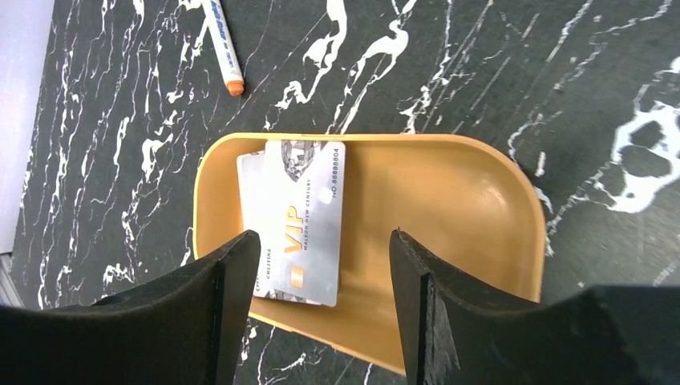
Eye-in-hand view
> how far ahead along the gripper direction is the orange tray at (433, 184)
roughly 0.035 meters
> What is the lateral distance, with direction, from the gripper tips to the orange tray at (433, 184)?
right by 0.055 meters
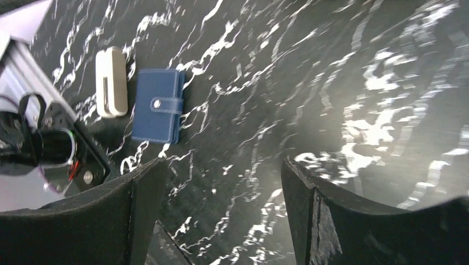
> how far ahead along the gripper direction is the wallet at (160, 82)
roughly 0.189 meters
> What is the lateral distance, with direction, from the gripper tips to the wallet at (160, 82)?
left by 0.093 meters
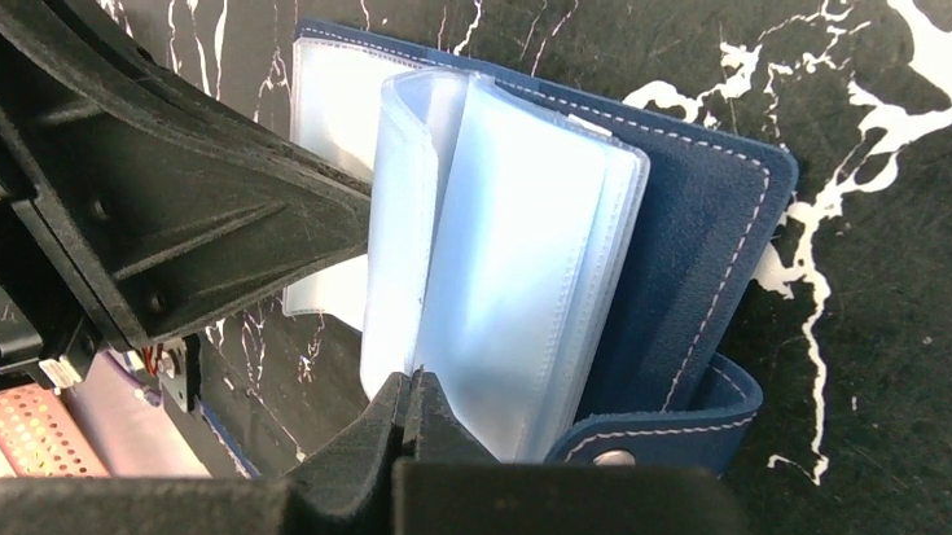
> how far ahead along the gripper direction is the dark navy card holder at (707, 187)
roughly 0.008 meters
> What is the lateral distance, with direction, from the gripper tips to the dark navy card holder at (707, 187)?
right by 0.061 meters
